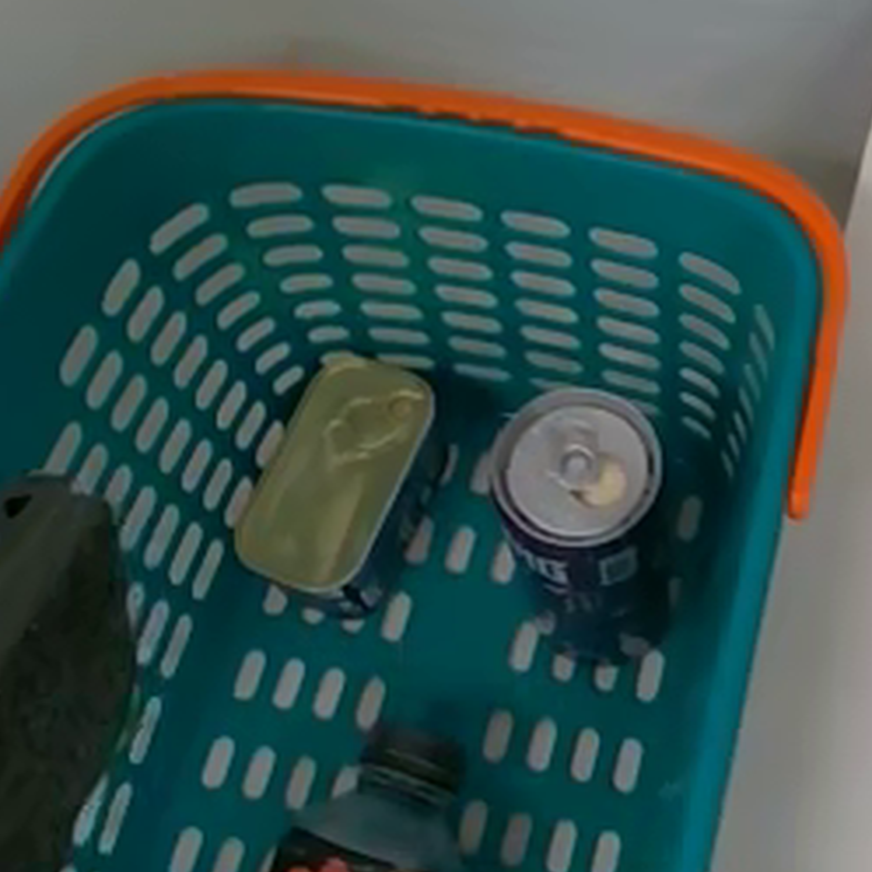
the can at (579, 450)/the gold-lidded tin at (327, 520) farther from lens: The gold-lidded tin
length (the gold-lidded tin at (327, 520)): 10 cm
